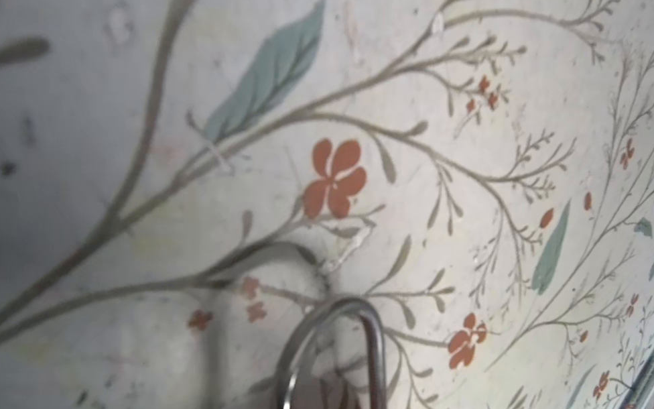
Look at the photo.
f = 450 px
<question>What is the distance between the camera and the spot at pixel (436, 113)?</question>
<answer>The camera is 10.4 cm from the spot at pixel (436, 113).</answer>
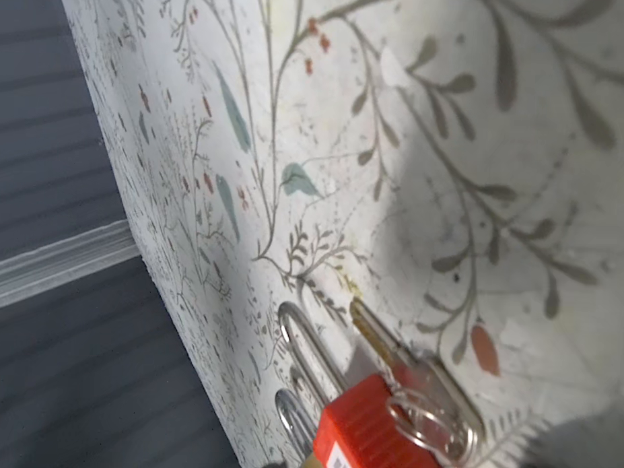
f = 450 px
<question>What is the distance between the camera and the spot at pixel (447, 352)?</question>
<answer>The camera is 10.2 cm from the spot at pixel (447, 352).</answer>
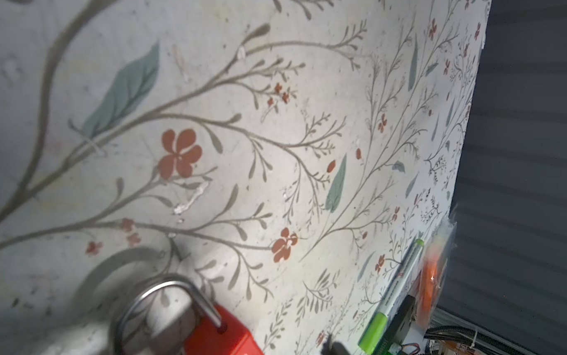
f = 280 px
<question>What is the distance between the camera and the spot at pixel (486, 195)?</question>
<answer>The camera is 49.6 cm from the spot at pixel (486, 195).</answer>
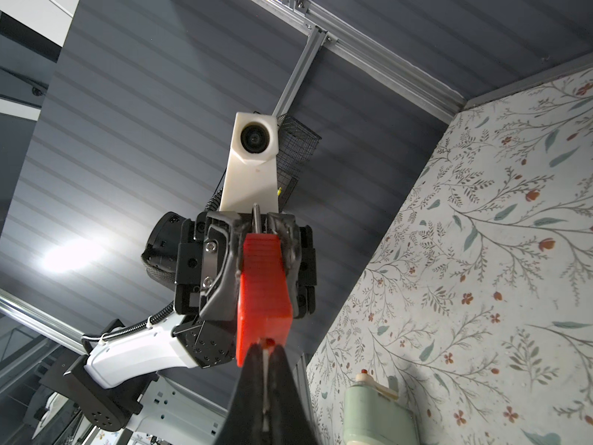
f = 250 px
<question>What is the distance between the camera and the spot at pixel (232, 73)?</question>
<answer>The camera is 60.9 cm from the spot at pixel (232, 73).</answer>
